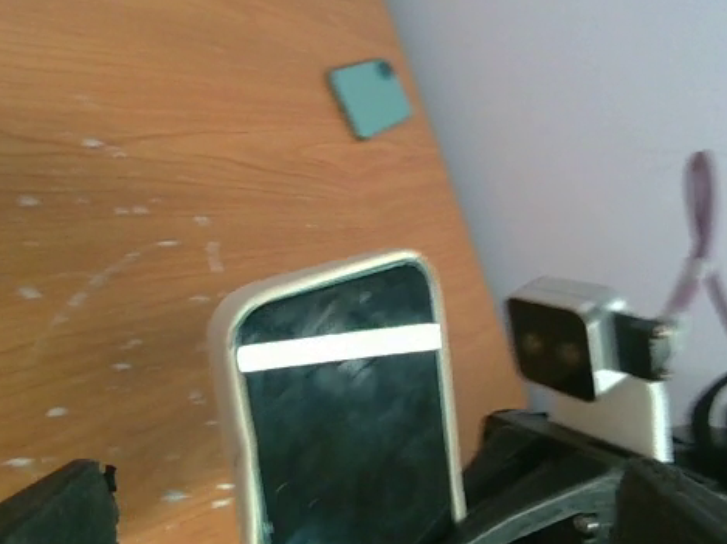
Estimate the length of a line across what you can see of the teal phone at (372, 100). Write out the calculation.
Real size ≈ 7.2 cm
Endpoints: (355, 63), (386, 127)
Apparent size = √((386 - 355)² + (127 - 63)²) = 71 px
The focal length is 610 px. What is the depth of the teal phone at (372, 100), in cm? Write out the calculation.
Depth = focal length × real size / apparent size = 610 × 7.2 / 71 = 61.9 cm
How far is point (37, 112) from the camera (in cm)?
30.9
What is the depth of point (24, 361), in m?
0.266
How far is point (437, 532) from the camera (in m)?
0.200
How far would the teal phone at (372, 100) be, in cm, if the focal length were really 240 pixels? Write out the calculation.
Depth = focal length × real size / apparent size = 240 × 7.2 / 71 = 24.3 cm
